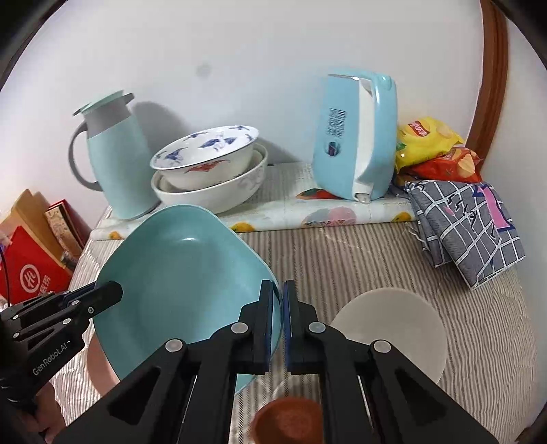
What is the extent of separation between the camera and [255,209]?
31.3 cm

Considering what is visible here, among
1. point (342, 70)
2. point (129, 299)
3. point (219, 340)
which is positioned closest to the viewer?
point (219, 340)

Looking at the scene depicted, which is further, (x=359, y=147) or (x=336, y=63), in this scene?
(x=336, y=63)

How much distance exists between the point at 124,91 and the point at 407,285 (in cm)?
60.0

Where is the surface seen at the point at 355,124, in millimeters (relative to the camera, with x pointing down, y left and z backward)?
(-146, -104, -242)

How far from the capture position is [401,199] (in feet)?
0.980

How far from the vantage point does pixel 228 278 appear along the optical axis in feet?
0.466

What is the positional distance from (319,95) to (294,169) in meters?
0.161

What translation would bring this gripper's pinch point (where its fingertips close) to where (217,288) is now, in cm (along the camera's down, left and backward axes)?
(0.4, 4.4, -1.3)

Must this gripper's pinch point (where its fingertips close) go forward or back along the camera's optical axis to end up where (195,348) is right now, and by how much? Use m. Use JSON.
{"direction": "back", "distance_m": 0.061}

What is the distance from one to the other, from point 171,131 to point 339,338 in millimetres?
449

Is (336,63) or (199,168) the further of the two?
(336,63)

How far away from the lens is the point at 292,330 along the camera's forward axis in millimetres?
79

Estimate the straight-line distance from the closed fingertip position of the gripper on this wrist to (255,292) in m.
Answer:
0.016

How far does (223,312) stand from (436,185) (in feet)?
1.128

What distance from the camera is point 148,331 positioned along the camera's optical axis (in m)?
0.131

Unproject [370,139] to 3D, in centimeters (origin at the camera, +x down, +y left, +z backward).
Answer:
(-12.5, -12.4, -24.2)

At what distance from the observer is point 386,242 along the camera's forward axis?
0.282 m

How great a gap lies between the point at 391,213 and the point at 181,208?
0.283m

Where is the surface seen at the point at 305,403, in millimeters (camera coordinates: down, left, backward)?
(153, -25, -141)

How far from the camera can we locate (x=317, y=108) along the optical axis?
0.350 metres

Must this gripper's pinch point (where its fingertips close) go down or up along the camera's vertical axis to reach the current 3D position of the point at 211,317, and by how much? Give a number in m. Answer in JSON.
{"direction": "down", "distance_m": 0.024}

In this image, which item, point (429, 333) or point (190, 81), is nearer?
point (429, 333)

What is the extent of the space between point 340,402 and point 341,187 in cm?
31.0

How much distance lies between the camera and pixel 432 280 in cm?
23.3

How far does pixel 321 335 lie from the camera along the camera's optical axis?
73mm

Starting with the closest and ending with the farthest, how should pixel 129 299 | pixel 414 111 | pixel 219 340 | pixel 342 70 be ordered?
pixel 219 340
pixel 129 299
pixel 342 70
pixel 414 111
